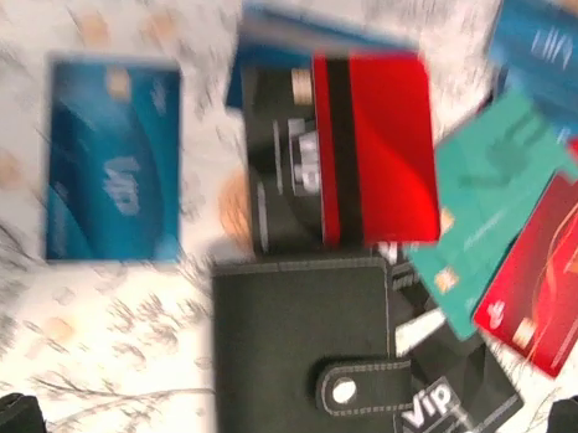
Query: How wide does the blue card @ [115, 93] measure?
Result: 5.1 cm
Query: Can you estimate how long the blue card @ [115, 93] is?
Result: 8.5 cm
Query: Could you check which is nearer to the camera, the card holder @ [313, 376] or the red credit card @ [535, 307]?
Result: The card holder
